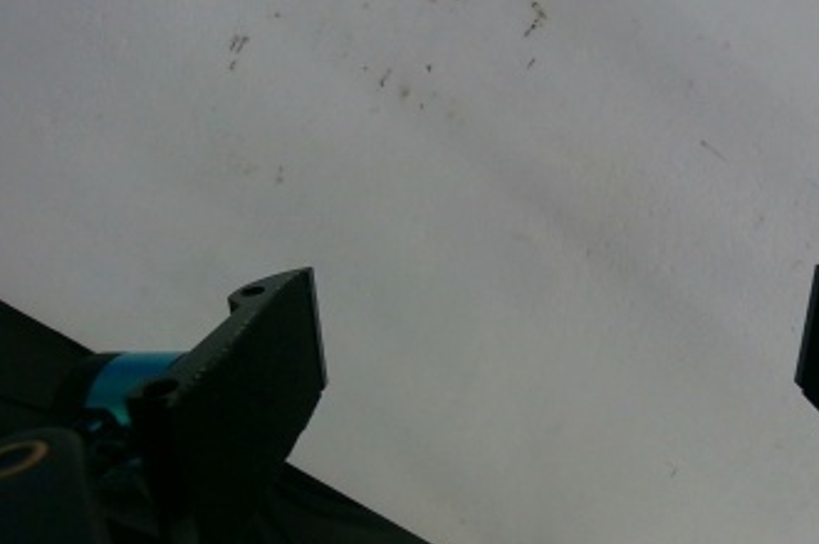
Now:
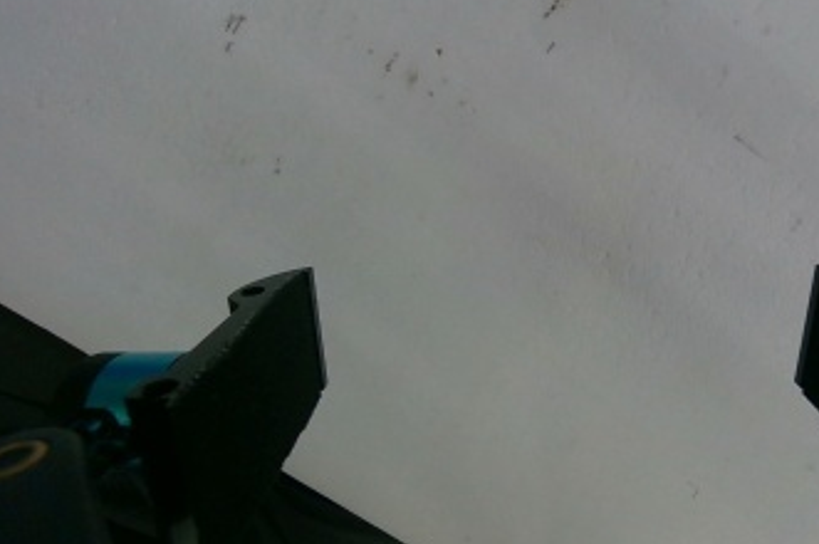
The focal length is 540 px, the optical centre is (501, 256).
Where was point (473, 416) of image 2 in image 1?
[466, 406]
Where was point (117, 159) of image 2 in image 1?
[127, 170]
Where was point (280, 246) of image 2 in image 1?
[283, 249]
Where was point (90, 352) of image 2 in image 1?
[95, 350]
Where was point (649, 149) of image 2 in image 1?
[623, 154]
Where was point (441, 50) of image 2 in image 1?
[431, 67]
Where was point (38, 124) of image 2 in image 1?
[52, 139]
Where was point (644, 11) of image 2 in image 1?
[616, 29]
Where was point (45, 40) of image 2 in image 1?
[60, 61]
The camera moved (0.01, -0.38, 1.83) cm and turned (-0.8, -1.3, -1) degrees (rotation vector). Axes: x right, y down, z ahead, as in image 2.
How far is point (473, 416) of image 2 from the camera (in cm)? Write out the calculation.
In image 1: (466, 406)
Lens distortion: small
Without the rotation = (466, 406) rotated by (0.8, 1.3, 1) degrees = (476, 397)
Parallax in y = 397 - 416 = -19 px
Pixels from centre = 397 - 256 = 141 px
Depth = (focal length * move down - pixels from centre * move ahead) / parallax = (540 * (-0.38) - 141 * 1.83) / (-19) = (-205.2 - 258.03) / (-19) = -463.23 / (-19) = 24.4 cm
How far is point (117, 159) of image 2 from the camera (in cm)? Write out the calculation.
In image 1: (127, 170)
Lens distortion: small
Without the rotation = (127, 170) rotated by (0.8, 1.3, 1) degrees = (146, 157)
Parallax in x = 146 - 117 = 29 px
Pixels from centre = 146 - 501 = -355 px
Depth = (focal length * move right - pixels from centre * move ahead) / parallax = (540 * 0.01 - (-355) * 1.83) / 29 = (5.4 - (-649.65)) / 29 = 655.05 / 29 = 22.6 cm
